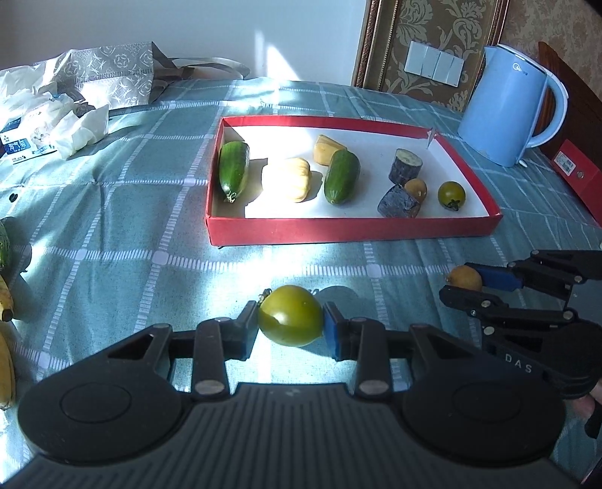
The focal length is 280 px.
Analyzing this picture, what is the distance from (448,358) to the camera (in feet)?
0.240

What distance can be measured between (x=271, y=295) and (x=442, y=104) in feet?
2.598

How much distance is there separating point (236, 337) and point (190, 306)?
0.109m

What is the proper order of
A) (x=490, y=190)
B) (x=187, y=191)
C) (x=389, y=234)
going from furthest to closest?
(x=490, y=190)
(x=187, y=191)
(x=389, y=234)

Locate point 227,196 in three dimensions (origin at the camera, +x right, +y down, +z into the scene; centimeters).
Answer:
(-5.8, -3.8, 24.6)

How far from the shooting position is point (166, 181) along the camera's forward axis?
28.4 centimetres

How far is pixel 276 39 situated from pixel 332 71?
0.177 metres

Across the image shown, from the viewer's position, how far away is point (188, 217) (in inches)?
9.80

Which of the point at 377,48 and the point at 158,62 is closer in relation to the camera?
the point at 158,62

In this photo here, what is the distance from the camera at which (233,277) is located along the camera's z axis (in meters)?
0.216

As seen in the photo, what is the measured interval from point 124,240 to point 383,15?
0.683 metres

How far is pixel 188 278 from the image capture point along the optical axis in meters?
0.208

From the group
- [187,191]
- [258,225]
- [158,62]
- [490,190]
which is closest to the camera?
[258,225]

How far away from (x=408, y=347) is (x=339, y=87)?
596mm

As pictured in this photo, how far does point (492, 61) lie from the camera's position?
34.9cm

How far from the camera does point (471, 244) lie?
0.884 feet

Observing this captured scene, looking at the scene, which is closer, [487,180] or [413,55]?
[487,180]

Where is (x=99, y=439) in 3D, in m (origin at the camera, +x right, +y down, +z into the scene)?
(-0.039, 0.041, 0.035)

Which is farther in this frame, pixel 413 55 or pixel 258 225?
pixel 413 55

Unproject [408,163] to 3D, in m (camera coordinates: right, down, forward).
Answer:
(0.132, -0.085, 0.291)

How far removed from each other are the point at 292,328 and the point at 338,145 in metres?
0.236

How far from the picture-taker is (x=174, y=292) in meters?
0.197

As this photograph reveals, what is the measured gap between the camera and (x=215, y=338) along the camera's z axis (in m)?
0.085
